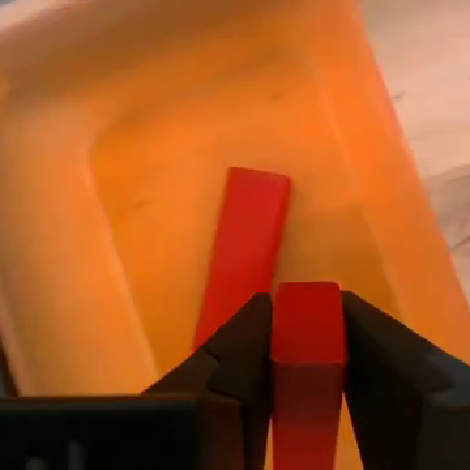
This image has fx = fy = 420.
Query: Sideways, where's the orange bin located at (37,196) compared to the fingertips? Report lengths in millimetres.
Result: Roughly 108 mm to the left.
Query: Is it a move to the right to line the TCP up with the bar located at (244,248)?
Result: no
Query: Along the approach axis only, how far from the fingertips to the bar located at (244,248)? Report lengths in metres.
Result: About 0.060 m.
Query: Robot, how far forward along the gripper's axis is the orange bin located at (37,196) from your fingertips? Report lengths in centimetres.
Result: About 8.1 cm along the axis.
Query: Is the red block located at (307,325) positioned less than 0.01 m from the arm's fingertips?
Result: no
